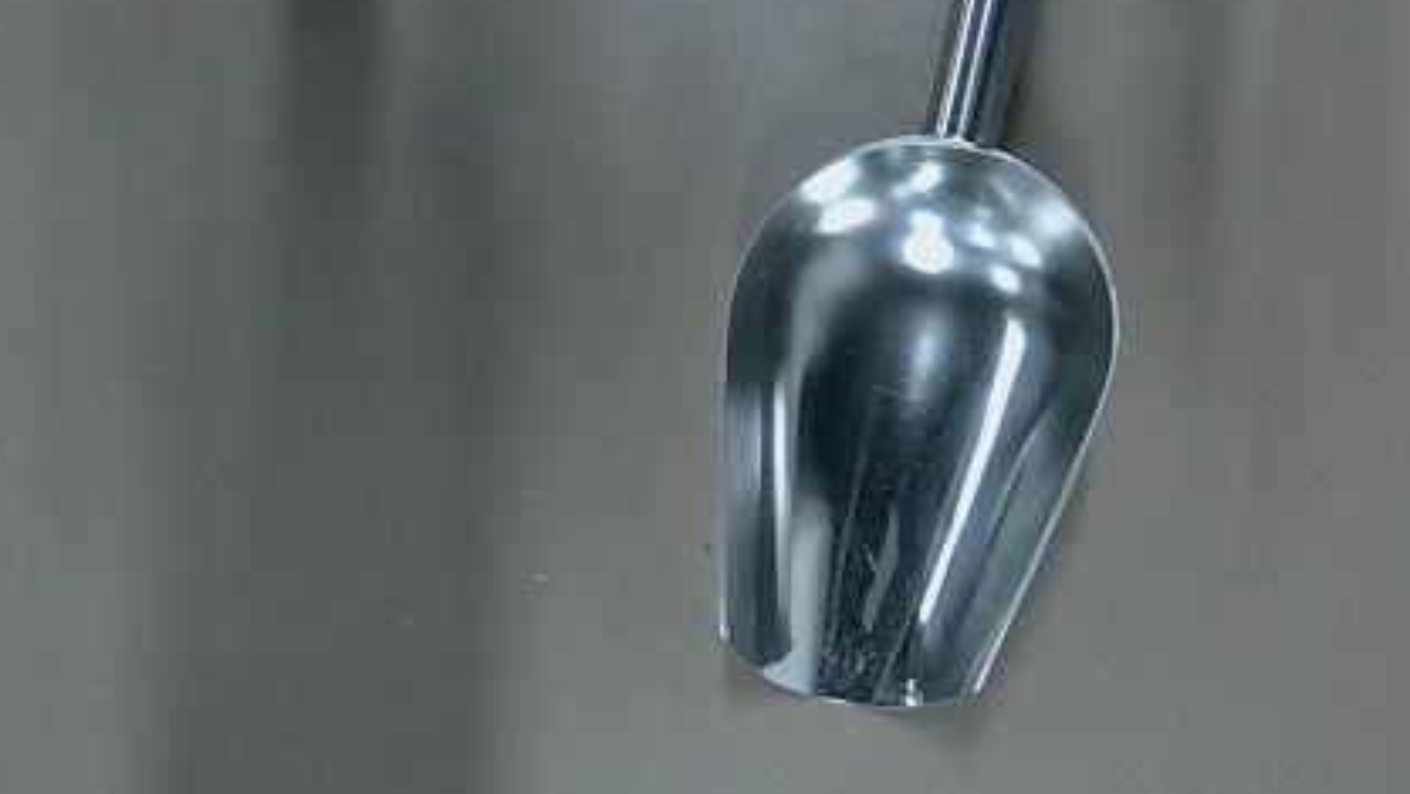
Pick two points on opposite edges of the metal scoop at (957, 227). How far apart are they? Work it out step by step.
Physical span ~ 8.1 cm
Opposite edges: (767, 220), (1091, 233)
Span in pixels = sqrt((1091 - 767)**2 + (233 - 220)**2) = 324 px
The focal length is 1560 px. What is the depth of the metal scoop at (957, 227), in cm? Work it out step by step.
Depth = focal length * physical span / span in pixels = 1560 * 8.1 / 324 = 39.0 cm
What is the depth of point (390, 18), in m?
0.426
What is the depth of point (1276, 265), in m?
0.433
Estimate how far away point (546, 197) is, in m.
0.427
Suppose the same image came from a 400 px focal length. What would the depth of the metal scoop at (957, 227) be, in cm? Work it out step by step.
Depth = focal length * physical span / span in pixels = 400 * 8.1 / 324 = 10.0 cm
